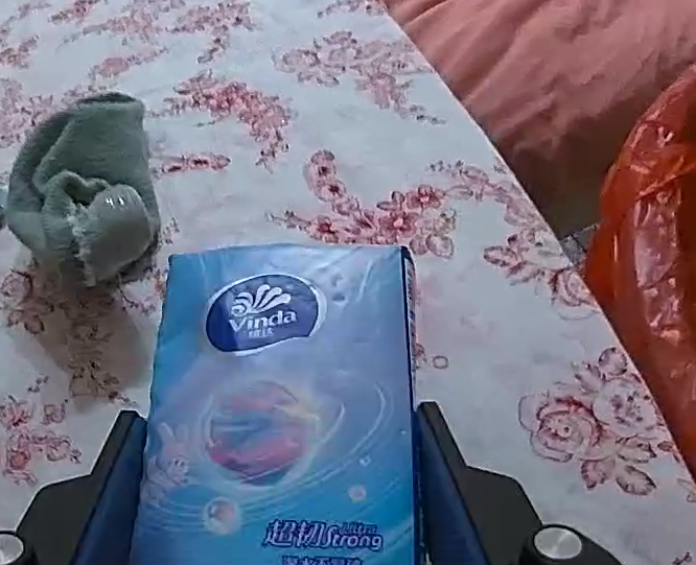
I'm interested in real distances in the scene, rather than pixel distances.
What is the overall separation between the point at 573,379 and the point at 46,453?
13.9 cm

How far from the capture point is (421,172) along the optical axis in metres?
0.201

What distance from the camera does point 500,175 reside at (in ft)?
0.635

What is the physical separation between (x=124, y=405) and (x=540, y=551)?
122mm

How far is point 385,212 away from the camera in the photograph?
0.632 ft

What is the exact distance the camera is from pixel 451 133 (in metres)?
0.209

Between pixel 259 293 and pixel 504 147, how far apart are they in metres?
0.526

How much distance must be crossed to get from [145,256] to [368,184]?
74mm

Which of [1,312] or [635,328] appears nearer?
[635,328]

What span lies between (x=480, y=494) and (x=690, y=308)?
10.7cm

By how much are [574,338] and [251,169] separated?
120 mm

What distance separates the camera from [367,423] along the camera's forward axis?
0.361 feet

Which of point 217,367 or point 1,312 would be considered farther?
point 1,312

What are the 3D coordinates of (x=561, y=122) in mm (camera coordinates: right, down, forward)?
(214, -156, 602)

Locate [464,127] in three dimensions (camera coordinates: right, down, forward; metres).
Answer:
(0.040, -0.052, 0.211)

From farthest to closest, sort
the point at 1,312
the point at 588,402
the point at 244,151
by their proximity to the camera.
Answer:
the point at 244,151 → the point at 1,312 → the point at 588,402

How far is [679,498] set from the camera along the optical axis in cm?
12.6

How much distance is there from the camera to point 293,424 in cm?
11.0

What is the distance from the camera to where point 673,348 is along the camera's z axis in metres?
0.156

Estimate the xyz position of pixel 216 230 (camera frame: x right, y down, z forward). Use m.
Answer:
(-0.041, -0.016, 0.199)

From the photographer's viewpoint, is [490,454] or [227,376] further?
[490,454]

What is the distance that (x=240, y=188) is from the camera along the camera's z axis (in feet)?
0.688

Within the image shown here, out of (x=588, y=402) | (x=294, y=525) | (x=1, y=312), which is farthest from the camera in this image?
(x=1, y=312)
